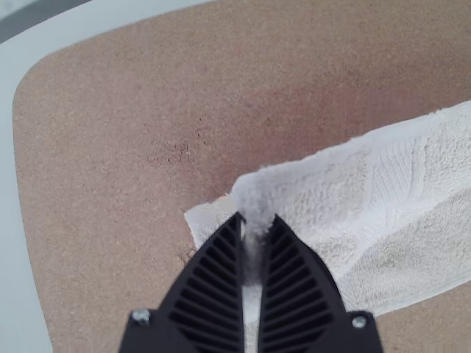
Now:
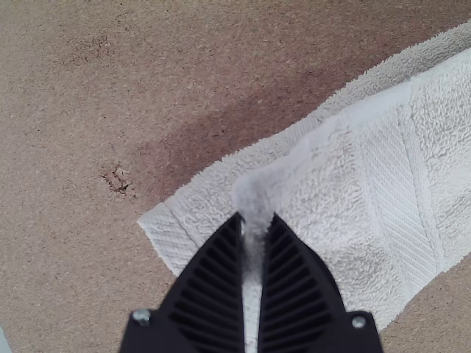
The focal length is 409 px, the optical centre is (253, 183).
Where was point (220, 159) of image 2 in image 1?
hidden
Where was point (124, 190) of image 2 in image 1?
hidden
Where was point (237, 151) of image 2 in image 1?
hidden
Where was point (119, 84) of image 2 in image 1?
[197, 188]
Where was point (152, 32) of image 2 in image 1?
[226, 149]
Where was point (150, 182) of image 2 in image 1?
hidden
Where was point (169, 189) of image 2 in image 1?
hidden
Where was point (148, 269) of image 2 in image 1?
hidden
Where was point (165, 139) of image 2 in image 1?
hidden
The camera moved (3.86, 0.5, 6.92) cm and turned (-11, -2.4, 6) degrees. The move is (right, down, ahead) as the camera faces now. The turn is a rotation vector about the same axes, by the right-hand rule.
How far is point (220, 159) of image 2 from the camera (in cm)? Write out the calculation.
In image 1: hidden, so can't triangulate
Depth by eye ~ 18.1 cm
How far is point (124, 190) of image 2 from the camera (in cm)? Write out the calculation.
In image 1: hidden, so can't triangulate
Depth by eye ~ 18.3 cm
